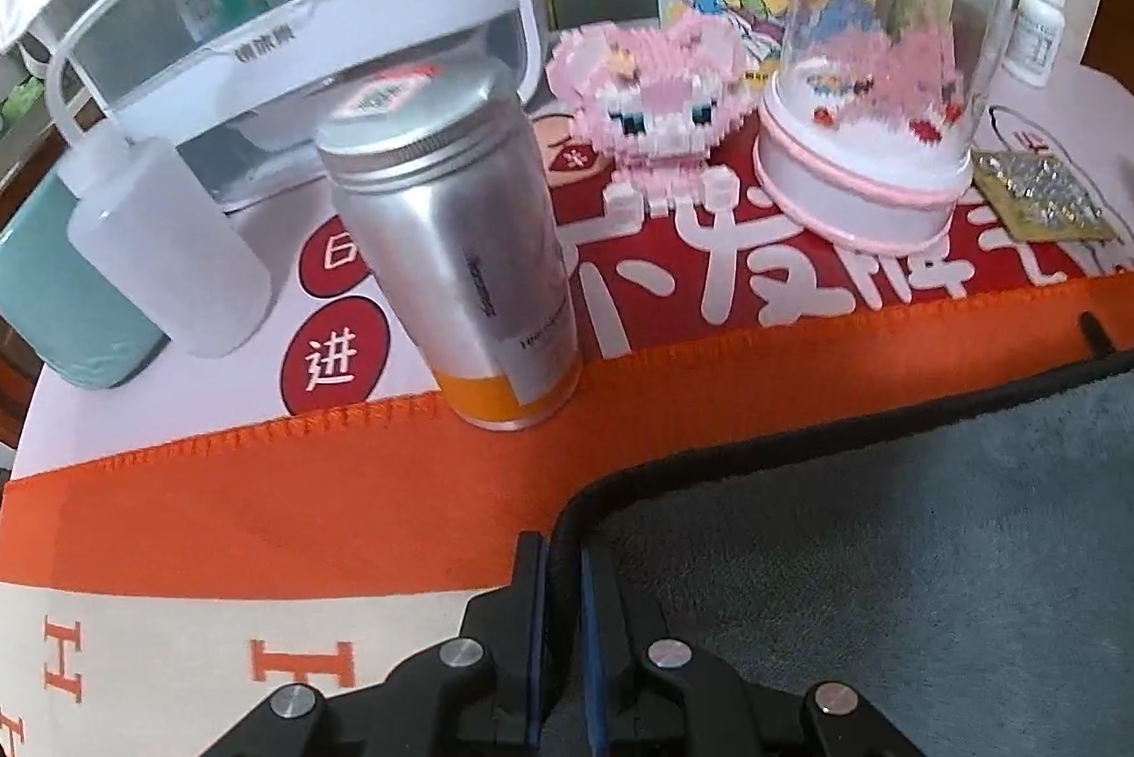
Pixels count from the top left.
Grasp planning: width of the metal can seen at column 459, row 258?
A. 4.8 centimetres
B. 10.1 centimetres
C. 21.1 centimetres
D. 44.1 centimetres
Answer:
A.
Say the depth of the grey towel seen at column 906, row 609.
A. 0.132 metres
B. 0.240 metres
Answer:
A.
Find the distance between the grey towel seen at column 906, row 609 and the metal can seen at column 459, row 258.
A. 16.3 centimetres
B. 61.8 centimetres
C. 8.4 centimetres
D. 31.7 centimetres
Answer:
A.
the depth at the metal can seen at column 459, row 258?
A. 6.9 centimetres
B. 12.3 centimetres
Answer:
B.
